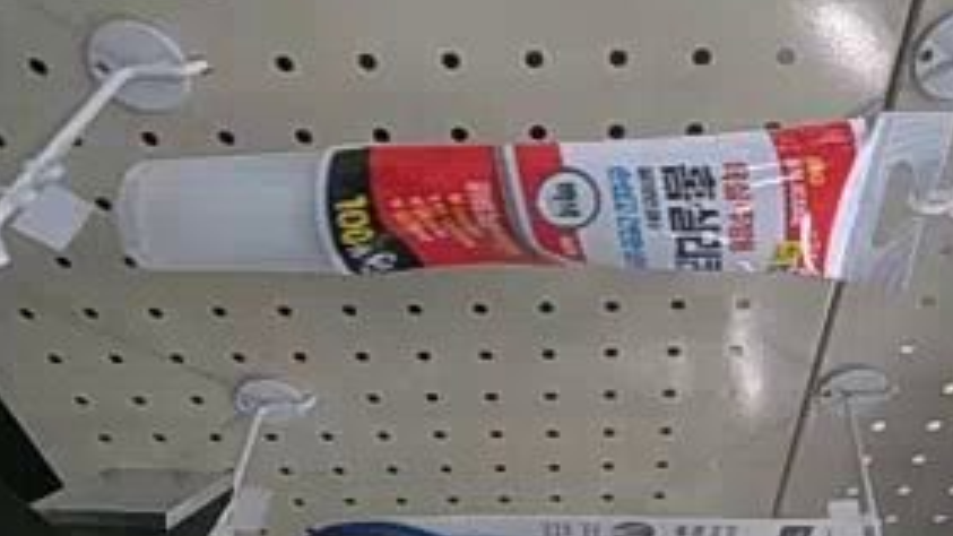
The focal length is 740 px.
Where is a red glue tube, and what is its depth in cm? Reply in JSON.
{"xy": [754, 201], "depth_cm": 17.7}
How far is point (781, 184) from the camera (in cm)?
17.6
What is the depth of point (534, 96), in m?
0.26
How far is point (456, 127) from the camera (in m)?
0.27
